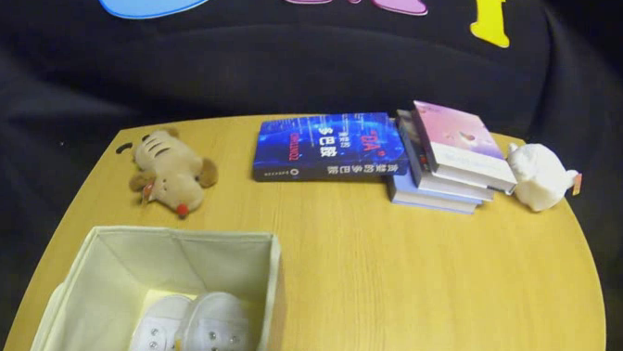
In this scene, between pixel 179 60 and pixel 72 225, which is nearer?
pixel 72 225

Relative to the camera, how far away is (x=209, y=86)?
2.419ft

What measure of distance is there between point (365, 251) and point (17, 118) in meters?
1.034

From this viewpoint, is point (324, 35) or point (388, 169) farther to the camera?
point (324, 35)

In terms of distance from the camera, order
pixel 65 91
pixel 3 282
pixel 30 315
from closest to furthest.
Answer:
pixel 30 315
pixel 3 282
pixel 65 91

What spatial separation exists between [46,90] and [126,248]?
0.791 meters

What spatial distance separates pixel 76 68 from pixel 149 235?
737mm

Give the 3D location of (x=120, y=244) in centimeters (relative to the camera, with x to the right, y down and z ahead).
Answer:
(-19.6, 7.5, 26.0)

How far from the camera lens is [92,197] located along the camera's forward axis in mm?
536

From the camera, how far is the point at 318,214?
1.627 ft

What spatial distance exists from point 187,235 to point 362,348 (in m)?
0.265

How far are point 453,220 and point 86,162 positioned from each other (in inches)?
41.56

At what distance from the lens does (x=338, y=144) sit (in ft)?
1.830

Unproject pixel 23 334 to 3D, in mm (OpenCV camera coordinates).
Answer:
(-474, 280, 265)

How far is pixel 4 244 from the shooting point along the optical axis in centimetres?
51.2

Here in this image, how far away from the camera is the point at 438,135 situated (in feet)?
1.780

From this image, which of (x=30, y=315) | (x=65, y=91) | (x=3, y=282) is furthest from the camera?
(x=65, y=91)

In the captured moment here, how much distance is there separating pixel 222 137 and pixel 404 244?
1.568 ft

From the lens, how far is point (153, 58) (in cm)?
65.5

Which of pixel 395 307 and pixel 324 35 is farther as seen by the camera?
pixel 324 35

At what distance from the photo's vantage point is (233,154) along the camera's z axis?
2.064ft

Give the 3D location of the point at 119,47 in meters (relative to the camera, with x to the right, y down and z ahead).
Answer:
(-0.441, -0.420, 0.613)

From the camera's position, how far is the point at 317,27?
2.150 ft
